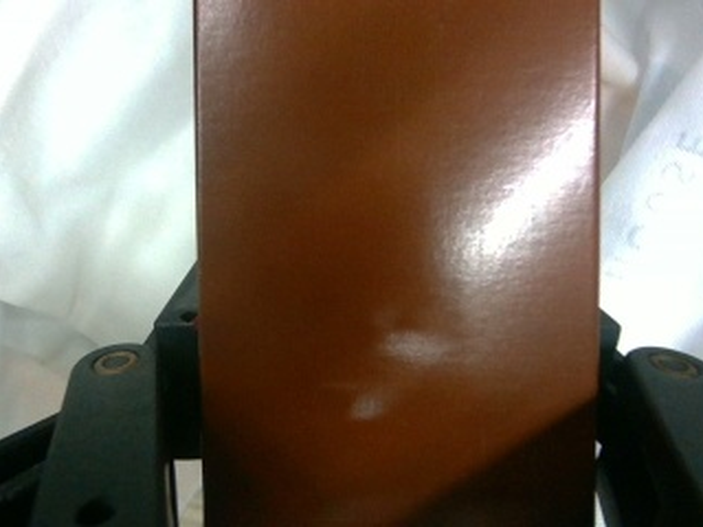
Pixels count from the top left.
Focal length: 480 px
[request] Could you tell me how far apart the spot at pixel (27,440) and the spot at pixel (444,253) really are? A rough figure will do. Say it as you would aloud.
[reply] seven centimetres
[request] Can you estimate how far the spot at pixel (400,339) is from the spot at pixel (209,227)? A rough figure will do. Say it as you would aloud.
[reply] three centimetres
[request] hey which is further back, the spot at pixel (209,227) or the spot at pixel (618,200)
[reply] the spot at pixel (618,200)
[request] Okay, the spot at pixel (130,29) versus the spot at pixel (444,253): which one's closer to the camera?
[reply] the spot at pixel (444,253)
[request] What's the depth of the spot at pixel (400,339) in this frame? A rough figure will do. Say it as you would aloud.
[reply] seven centimetres
[request] Where along the depth axis is the spot at pixel (385,132), counting from the camera? A rough figure will do. Say it as you would aloud.
[reply] seven centimetres
[request] What distance is the spot at pixel (27,440) from the camera at? A rough figure will do. Say it as you would aloud.
[reply] seven centimetres
